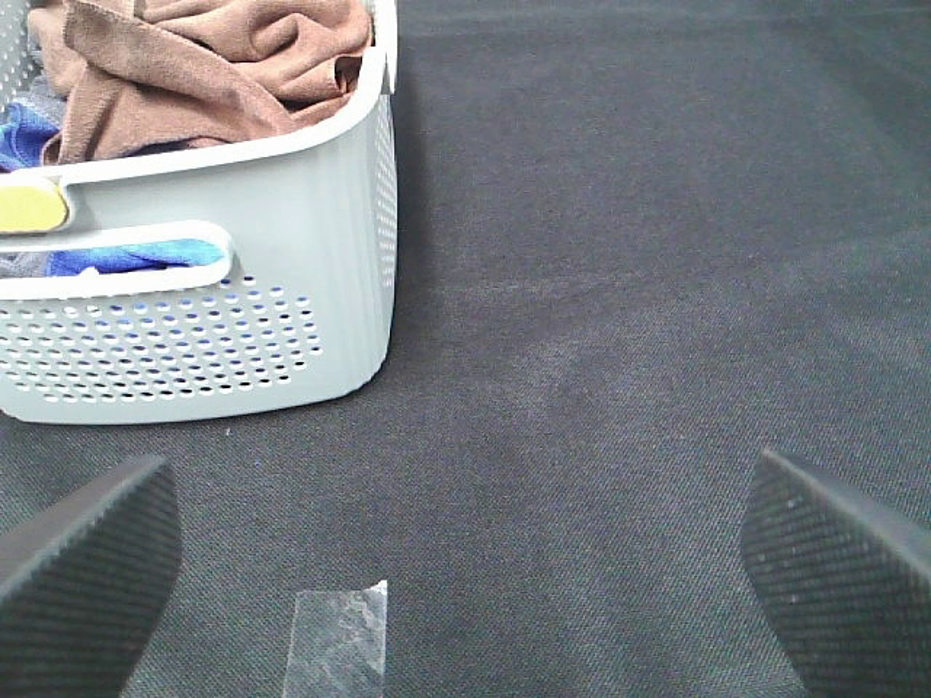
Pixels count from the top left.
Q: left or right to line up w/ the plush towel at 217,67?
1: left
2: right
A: 1
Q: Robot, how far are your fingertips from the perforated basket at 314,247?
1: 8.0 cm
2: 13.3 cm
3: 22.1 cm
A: 3
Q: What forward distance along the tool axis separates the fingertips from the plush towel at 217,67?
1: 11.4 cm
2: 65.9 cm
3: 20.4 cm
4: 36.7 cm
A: 4
